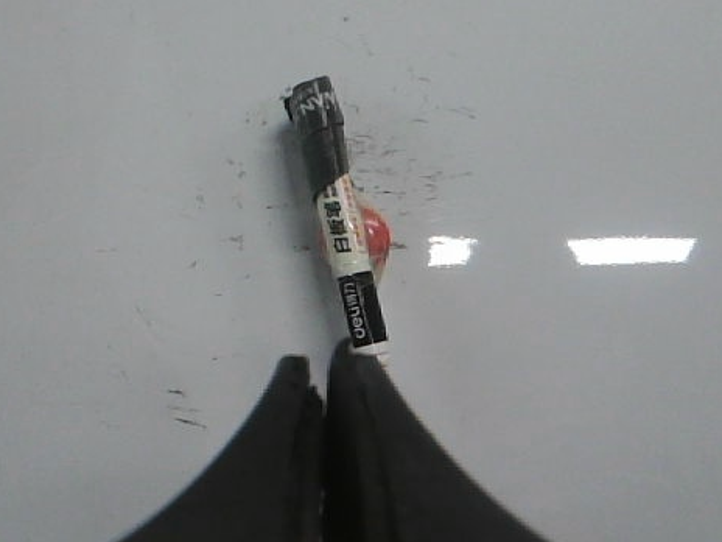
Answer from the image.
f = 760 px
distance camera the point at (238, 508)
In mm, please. ~76 mm
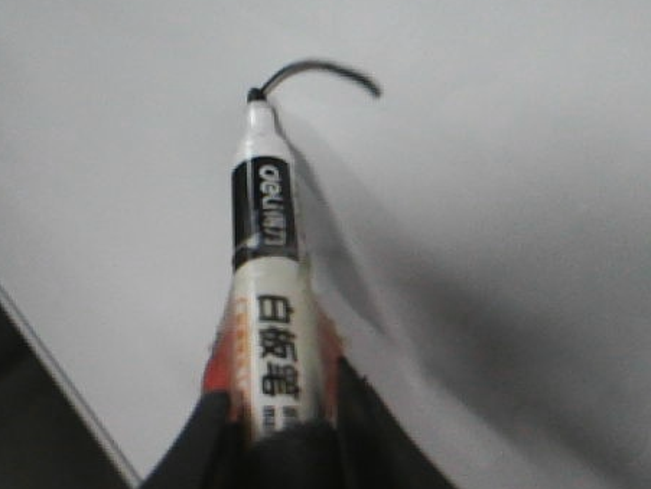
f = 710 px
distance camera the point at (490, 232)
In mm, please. ~143 mm
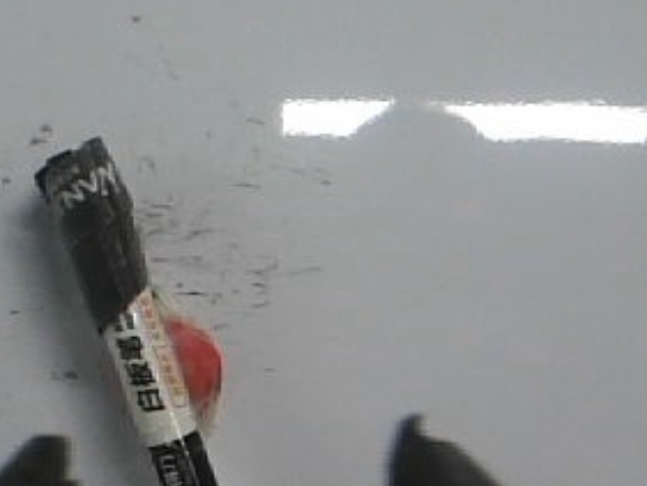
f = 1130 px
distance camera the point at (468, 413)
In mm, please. ~328 mm
